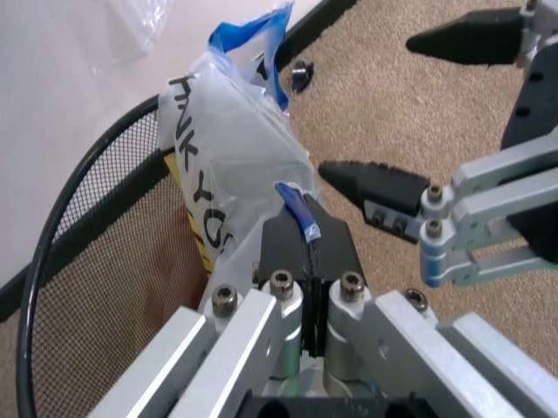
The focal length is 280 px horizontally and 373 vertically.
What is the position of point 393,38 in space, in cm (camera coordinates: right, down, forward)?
(22.2, -24.5, 53.0)

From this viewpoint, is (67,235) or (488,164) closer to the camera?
(488,164)

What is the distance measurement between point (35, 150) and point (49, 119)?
0.140ft

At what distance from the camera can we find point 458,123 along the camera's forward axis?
1.498 feet

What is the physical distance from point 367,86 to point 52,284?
2.135 ft

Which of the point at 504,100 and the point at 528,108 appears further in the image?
the point at 504,100

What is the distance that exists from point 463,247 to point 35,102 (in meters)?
0.473

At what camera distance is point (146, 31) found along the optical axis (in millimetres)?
299

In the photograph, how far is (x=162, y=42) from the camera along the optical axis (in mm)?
407

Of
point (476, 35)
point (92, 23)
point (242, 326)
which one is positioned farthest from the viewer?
point (92, 23)

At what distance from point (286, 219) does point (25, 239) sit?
53.7 cm

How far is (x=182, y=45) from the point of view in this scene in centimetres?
42.8

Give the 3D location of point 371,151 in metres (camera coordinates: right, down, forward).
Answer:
(0.161, -0.076, 0.475)

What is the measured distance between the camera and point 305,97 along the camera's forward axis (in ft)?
1.748

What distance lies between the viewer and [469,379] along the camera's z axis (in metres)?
0.057

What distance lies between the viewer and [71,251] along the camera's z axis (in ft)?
1.723

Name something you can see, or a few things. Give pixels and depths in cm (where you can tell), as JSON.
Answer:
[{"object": "garbage bag", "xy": [227, 165]}, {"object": "blue-edged handle", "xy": [296, 213], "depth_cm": 11.9}]

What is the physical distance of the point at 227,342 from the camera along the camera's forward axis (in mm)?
68
